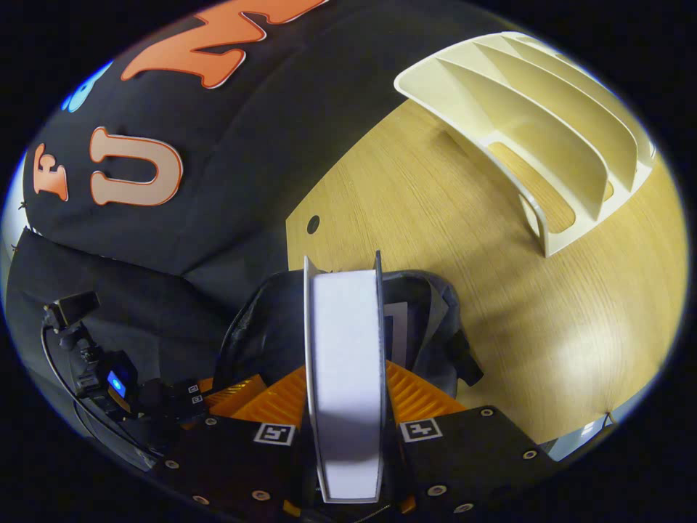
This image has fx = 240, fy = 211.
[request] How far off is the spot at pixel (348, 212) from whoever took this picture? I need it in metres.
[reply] 0.523
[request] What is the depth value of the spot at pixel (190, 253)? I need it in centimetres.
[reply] 72.6
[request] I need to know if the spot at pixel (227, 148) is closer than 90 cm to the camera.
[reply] Yep
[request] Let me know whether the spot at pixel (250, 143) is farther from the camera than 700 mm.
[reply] Nope
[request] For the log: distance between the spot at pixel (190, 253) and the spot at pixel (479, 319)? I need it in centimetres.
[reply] 89.6
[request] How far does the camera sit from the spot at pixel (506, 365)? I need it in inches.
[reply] 8.3
